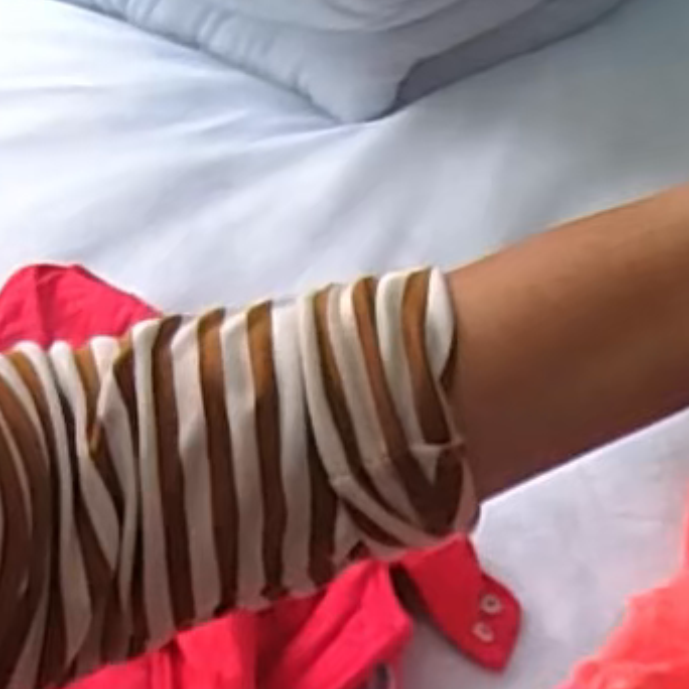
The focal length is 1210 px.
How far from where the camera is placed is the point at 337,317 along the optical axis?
355 mm

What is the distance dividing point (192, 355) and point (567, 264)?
11.0cm

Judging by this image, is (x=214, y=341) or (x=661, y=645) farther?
(x=661, y=645)

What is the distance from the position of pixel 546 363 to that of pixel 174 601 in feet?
0.419

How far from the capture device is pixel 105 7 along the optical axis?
1.334 m

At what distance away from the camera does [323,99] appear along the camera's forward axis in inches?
46.67

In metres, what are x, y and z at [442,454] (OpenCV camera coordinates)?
(0.026, 0.029, 0.343)

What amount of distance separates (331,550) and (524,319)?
0.087 meters

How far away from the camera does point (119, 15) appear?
132.9cm

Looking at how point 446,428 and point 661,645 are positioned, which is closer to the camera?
point 446,428

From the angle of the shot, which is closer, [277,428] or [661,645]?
[277,428]

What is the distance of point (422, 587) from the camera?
2.207 feet

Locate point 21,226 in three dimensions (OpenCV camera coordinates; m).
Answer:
(-0.282, -0.102, 1.035)

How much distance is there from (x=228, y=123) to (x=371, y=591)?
2.057 ft

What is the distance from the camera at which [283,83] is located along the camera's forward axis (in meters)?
1.203

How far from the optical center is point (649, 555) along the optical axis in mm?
726

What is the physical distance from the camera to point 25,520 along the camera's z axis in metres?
0.326

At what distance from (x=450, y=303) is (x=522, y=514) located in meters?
0.428

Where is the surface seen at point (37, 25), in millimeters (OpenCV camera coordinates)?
(-356, -369, 1352)

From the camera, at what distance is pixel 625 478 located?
2.505 feet

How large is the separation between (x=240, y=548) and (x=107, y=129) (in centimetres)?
85.1
